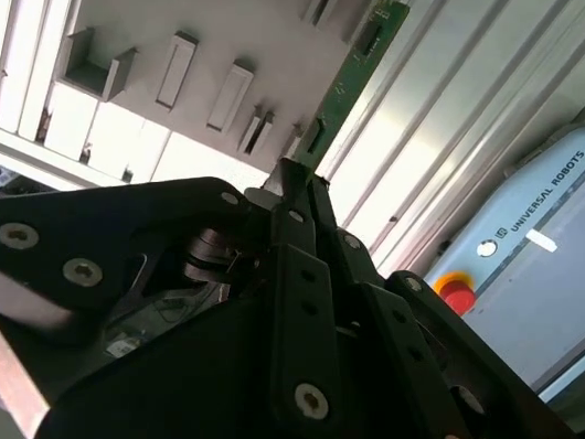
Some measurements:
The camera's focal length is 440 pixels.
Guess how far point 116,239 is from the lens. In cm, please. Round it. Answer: 8 cm
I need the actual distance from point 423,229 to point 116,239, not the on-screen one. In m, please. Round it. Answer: 0.38 m
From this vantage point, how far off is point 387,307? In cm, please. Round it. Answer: 10 cm
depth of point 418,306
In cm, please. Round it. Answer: 12 cm
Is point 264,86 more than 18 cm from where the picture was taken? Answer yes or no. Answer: yes
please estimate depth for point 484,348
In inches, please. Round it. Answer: 4 in
